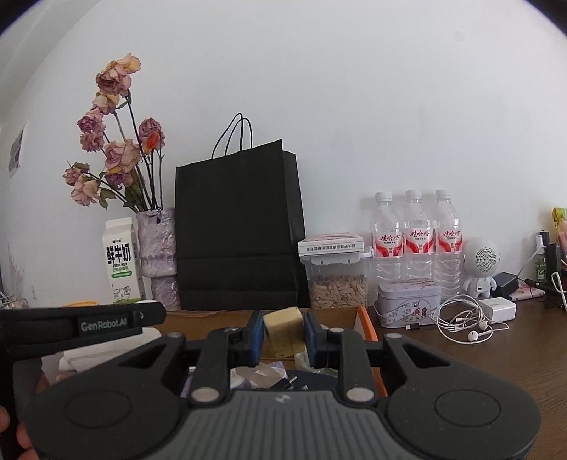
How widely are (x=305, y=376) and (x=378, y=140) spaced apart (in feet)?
1.558

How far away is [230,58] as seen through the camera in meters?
0.556

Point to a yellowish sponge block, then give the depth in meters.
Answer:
[285,333], 0.128 meters

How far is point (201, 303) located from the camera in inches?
20.22

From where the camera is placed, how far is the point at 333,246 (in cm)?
38.4

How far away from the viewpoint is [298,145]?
1.763 feet

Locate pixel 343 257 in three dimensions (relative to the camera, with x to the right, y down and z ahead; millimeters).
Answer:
(92, 3, 401)

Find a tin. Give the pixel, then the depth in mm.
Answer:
(408, 301), 380 mm

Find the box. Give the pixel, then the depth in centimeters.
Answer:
[365,322], 24.9 centimeters

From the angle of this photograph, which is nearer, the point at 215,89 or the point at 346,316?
the point at 346,316

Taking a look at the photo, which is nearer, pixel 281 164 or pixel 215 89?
pixel 281 164

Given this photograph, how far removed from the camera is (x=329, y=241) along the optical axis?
0.385 metres

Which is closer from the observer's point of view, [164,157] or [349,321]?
[349,321]

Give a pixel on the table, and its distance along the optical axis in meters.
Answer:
(496, 364), 0.214 meters

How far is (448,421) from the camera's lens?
0.040 m

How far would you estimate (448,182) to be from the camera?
0.458 metres

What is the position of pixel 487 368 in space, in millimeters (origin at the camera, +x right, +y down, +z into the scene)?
(234, 130, 215)

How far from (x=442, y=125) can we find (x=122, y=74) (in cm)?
64.2

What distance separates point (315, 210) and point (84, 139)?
23.33 inches

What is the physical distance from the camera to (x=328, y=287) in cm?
43.1

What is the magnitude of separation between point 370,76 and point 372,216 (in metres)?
0.329
